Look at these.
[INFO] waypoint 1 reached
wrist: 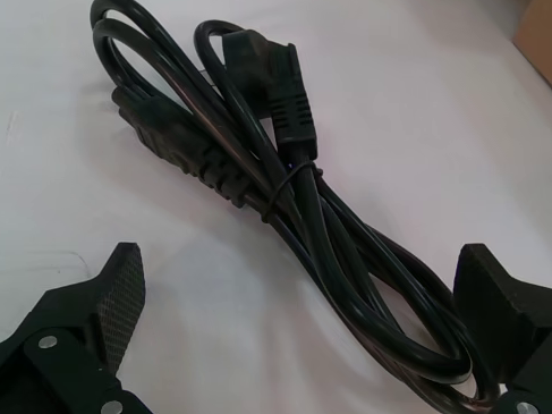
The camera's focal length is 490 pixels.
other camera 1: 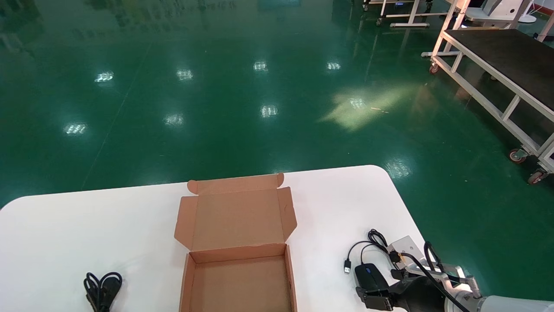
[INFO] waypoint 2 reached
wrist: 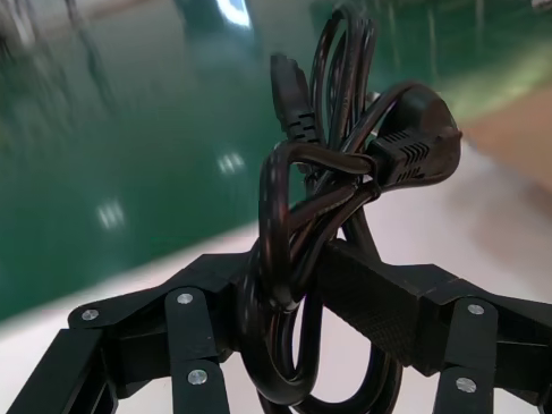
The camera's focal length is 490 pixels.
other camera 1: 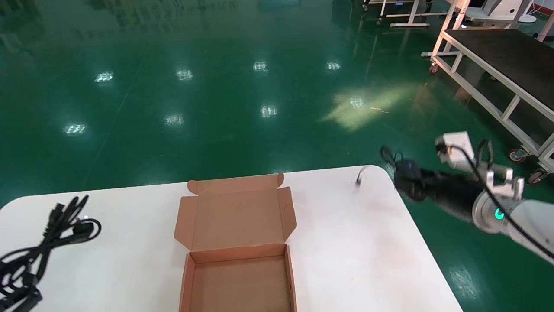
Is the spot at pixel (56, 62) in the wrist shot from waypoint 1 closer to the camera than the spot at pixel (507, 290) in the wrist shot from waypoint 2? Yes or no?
Yes

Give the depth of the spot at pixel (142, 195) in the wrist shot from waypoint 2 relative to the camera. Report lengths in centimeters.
245.0

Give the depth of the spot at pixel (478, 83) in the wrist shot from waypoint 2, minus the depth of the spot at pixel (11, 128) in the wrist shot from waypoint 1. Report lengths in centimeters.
220.5

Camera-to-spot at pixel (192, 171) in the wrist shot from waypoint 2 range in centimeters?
250.9

